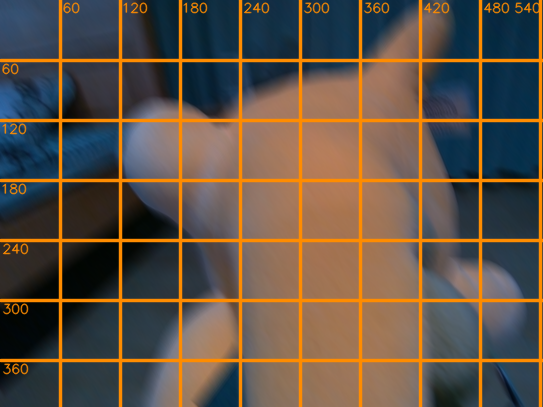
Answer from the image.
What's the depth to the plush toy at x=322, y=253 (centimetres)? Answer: The distance between the lens and the plush toy at x=322, y=253 is 6.0 centimeters.
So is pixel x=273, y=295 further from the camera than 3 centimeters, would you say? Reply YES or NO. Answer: YES
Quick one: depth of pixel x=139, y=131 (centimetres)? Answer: Seen from the camera, pixel x=139, y=131 lies at a depth of 12.8 centimeters.
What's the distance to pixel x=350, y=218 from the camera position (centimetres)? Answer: Pixel x=350, y=218 appears at a camera distance of 6.2 centimeters.
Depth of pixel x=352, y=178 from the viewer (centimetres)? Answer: Pixel x=352, y=178 appears at a camera distance of 6.7 centimeters.
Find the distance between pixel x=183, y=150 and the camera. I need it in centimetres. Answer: Pixel x=183, y=150 is at a depth of 11.8 centimeters.
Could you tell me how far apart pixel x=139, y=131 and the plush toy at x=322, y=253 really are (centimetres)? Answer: From pixel x=139, y=131 to the plush toy at x=322, y=253 it is 9.8 centimeters.
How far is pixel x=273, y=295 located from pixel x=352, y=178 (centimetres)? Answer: Pixel x=273, y=295 and pixel x=352, y=178 sit about 2.7 centimeters from each other.
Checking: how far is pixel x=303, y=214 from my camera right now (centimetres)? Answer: In this image, the depth of pixel x=303, y=214 is roughly 6.3 centimeters.
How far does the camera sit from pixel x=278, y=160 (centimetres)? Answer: The distance from the camera to pixel x=278, y=160 is 7.5 centimeters.
